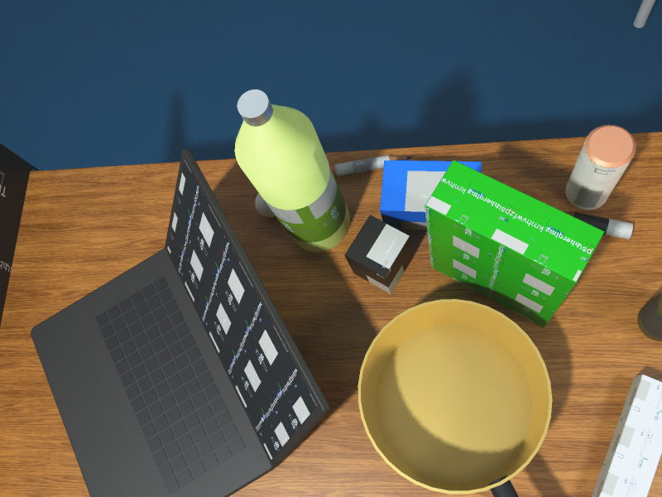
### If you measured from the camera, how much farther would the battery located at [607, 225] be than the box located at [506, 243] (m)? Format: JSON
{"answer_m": 0.18}

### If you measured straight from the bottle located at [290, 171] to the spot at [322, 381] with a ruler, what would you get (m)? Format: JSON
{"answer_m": 0.30}

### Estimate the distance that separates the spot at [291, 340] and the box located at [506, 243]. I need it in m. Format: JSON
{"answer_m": 0.23}

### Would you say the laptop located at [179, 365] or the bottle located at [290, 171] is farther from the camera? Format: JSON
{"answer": "laptop"}

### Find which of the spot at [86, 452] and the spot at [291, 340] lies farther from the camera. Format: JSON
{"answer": "spot at [86, 452]"}

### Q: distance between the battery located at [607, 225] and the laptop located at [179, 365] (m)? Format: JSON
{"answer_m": 0.58}

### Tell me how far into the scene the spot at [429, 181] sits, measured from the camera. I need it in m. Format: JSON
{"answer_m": 0.78}

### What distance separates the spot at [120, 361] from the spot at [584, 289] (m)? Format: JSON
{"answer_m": 0.61}

